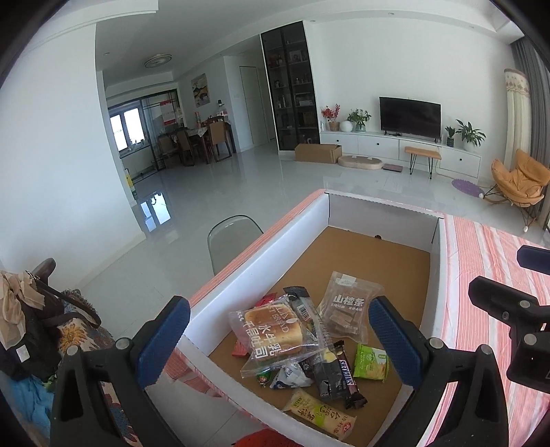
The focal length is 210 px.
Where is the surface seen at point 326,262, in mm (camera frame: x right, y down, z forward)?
(99, 51, 421)

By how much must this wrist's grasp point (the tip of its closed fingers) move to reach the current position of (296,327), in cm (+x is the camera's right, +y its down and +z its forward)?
(2.5, 8.2, 12.4)

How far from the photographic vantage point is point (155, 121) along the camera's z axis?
405.4cm

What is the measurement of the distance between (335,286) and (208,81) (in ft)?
16.41

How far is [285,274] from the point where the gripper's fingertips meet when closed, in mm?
279

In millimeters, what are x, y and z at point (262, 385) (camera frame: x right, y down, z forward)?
(-20, 202, 237)

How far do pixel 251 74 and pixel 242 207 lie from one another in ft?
11.78

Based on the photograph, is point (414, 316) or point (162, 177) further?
point (162, 177)

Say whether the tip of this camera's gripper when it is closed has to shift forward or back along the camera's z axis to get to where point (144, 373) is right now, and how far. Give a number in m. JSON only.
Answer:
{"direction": "back", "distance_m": 0.078}

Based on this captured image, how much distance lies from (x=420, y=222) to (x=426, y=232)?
0.03 m

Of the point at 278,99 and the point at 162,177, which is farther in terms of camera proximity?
the point at 162,177

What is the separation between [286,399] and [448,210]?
2.00 metres

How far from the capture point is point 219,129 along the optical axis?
363.1cm

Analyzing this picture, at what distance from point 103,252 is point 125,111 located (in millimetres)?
4080

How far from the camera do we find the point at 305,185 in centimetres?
223.5

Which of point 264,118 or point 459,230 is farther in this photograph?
point 264,118

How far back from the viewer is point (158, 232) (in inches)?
72.84

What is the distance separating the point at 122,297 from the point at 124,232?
71.4 cm

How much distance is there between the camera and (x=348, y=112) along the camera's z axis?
8.383 ft

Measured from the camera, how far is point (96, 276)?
138.7 cm

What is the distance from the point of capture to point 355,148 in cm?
261.8

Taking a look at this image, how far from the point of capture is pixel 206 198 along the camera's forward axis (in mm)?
2349

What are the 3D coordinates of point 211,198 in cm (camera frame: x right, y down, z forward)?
(-75.3, -43.8, 232.8)

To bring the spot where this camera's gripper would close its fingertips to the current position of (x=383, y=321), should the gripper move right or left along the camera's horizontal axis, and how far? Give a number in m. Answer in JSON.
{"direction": "right", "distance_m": 0.050}

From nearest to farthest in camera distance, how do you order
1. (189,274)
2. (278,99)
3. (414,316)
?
(414,316) → (189,274) → (278,99)

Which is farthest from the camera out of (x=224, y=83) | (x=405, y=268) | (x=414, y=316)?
(x=224, y=83)

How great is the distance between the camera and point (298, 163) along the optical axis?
2.91 metres
